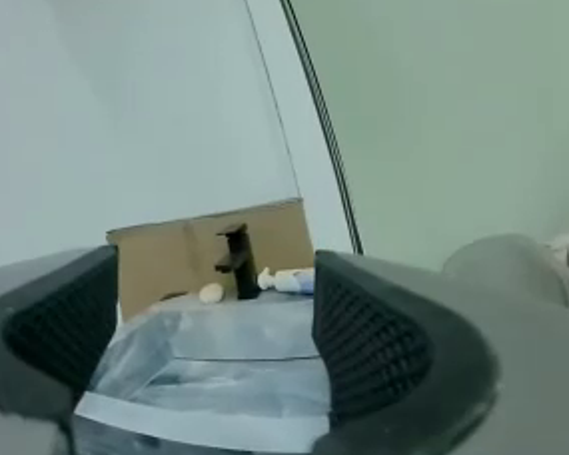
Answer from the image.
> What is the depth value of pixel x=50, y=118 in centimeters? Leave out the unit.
87.8
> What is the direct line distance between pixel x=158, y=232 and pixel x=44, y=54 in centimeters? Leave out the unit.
92.6
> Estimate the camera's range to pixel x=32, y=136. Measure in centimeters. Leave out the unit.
90.7
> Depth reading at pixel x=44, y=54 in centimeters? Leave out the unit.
84.0
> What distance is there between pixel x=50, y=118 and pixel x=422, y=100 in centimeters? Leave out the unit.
132.9
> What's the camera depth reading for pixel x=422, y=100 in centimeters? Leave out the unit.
87.2
